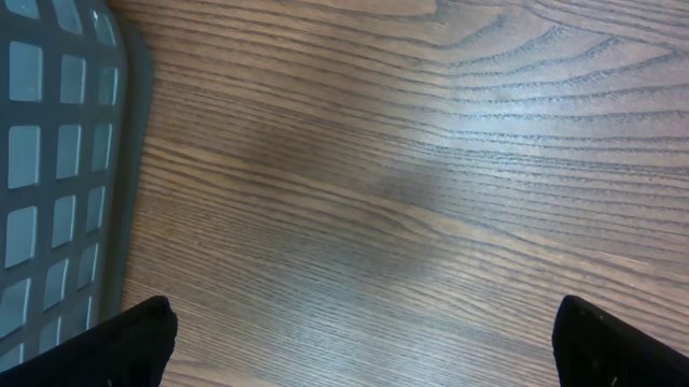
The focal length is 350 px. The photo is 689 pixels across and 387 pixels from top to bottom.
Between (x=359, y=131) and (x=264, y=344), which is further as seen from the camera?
(x=264, y=344)

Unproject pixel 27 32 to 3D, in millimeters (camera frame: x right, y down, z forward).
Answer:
(-123, -63, 134)

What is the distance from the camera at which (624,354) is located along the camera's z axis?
6.7 cm

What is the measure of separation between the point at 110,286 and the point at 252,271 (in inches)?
4.19

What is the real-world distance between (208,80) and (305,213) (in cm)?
10.9

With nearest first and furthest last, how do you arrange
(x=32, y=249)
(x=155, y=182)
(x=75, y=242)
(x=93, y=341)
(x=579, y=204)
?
(x=93, y=341)
(x=32, y=249)
(x=75, y=242)
(x=579, y=204)
(x=155, y=182)

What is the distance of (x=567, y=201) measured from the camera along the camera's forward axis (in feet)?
0.69

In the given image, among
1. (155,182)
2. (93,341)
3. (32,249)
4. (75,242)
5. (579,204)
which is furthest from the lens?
(155,182)

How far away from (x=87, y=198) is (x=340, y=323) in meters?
0.17

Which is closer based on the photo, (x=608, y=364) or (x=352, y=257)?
(x=608, y=364)

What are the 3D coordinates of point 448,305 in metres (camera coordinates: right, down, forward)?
(0.069, 0.075, 0.235)

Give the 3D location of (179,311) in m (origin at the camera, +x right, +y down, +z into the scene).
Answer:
(-0.127, 0.089, 0.265)

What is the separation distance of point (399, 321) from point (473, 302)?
0.05 metres

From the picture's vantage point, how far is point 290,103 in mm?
224

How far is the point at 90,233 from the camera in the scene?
0.20 meters

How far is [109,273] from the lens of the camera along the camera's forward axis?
245mm

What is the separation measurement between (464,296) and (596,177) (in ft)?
0.35

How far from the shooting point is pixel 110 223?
219mm

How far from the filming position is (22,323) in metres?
0.16

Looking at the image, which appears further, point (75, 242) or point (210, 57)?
point (210, 57)

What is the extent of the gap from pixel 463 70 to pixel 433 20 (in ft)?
0.11

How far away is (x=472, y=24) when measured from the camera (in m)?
0.20

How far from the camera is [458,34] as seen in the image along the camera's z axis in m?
0.20
